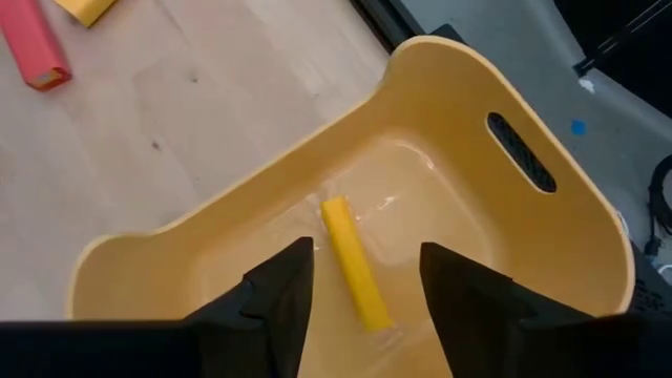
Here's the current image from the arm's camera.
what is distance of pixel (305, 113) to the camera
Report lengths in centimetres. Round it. Approximately 23 cm
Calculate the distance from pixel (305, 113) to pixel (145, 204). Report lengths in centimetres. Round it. Approximately 12 cm
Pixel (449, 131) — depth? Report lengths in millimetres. Approximately 189 mm
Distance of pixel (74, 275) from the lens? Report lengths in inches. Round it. Approximately 5 in
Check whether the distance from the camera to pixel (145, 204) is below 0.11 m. No
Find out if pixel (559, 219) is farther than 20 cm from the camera No
